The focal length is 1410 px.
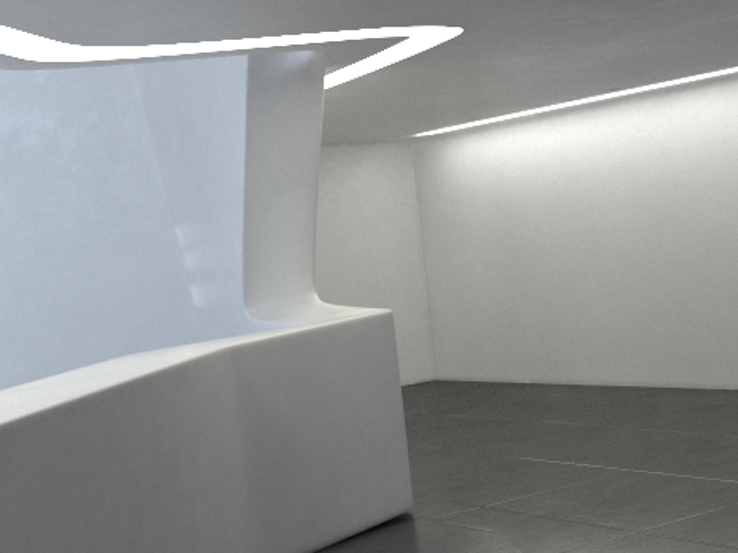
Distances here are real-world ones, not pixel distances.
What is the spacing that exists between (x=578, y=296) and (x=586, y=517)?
8931 millimetres

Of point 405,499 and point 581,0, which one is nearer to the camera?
point 581,0

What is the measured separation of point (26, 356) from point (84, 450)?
33.3 feet

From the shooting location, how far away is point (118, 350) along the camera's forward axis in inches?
644

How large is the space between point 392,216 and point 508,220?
89.8 inches

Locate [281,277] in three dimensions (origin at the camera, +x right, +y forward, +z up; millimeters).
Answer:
(-850, 13716, -5)

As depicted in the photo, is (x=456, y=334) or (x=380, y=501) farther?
(x=456, y=334)

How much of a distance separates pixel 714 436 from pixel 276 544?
18.5 ft

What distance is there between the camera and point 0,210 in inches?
674

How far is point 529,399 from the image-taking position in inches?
741

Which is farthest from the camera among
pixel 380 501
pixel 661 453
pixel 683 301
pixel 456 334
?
pixel 456 334

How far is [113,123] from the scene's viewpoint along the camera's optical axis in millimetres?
16140

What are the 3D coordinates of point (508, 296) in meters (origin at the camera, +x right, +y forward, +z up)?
(2.08, 20.96, -0.29)

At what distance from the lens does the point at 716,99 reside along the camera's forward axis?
56.9ft

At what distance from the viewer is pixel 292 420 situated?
35.1 ft

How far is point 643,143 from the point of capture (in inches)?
725

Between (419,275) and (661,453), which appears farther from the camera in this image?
(419,275)

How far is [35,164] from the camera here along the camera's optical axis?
1678 cm

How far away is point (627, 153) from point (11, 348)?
8317mm

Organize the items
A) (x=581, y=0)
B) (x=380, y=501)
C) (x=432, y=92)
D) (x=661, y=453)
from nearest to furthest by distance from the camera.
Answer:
(x=581, y=0) → (x=380, y=501) → (x=661, y=453) → (x=432, y=92)

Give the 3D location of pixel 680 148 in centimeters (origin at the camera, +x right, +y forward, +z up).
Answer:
(397, 1791, 163)

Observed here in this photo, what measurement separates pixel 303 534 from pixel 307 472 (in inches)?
18.2

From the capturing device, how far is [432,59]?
12.6m
